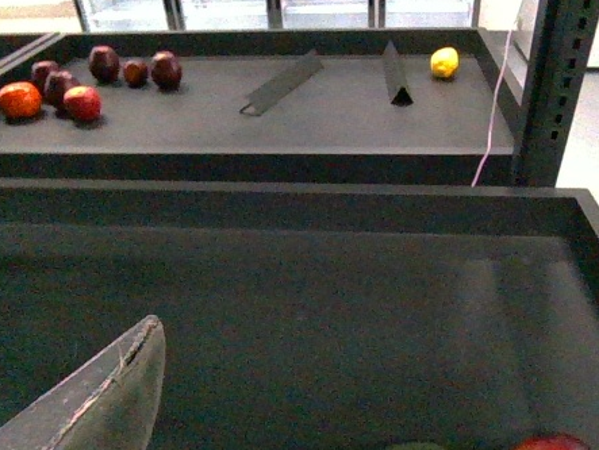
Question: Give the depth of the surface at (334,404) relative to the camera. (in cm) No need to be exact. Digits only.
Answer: 57

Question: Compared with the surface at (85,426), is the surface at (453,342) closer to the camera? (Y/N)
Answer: N

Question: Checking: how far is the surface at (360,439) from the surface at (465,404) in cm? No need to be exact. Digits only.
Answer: 12

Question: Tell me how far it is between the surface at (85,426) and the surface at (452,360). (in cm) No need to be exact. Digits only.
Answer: 59

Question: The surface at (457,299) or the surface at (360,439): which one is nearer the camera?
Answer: surface at (360,439)

